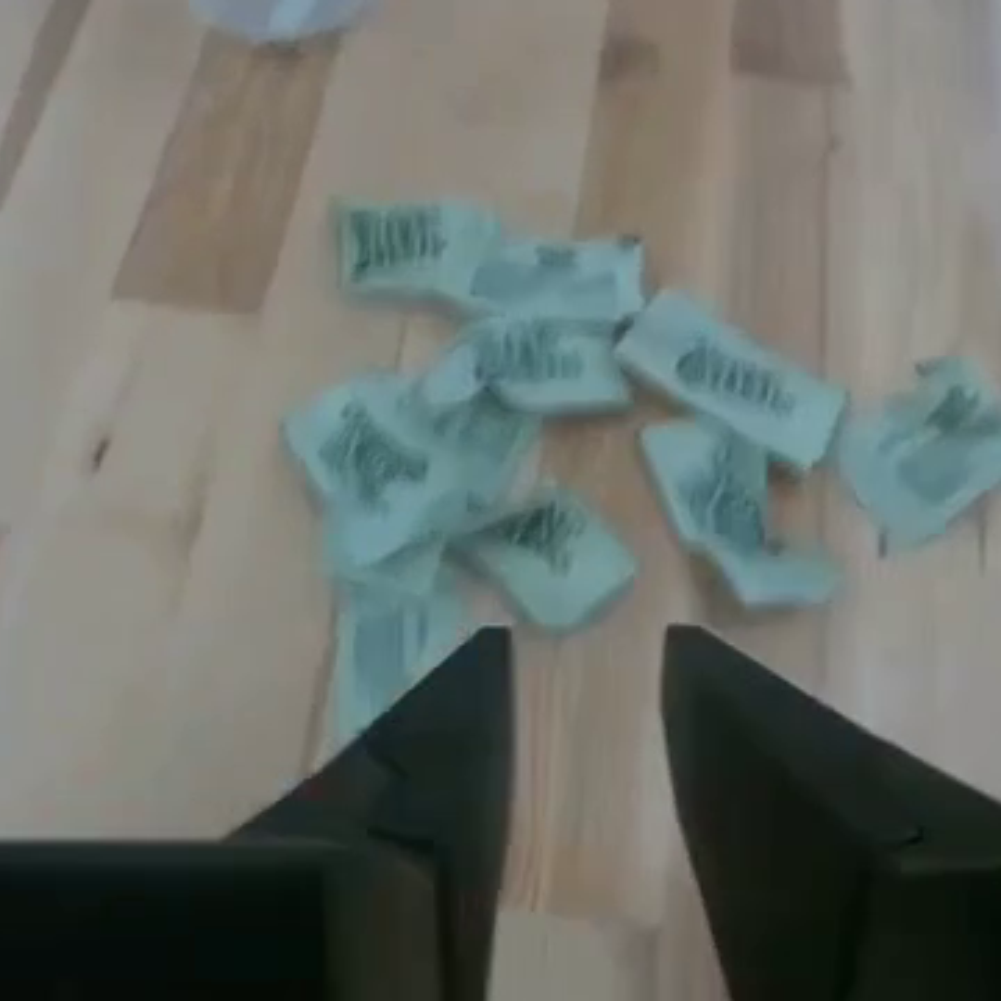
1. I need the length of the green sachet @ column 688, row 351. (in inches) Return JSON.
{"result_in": 2.4}
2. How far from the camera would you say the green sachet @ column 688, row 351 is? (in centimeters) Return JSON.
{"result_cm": 25.3}
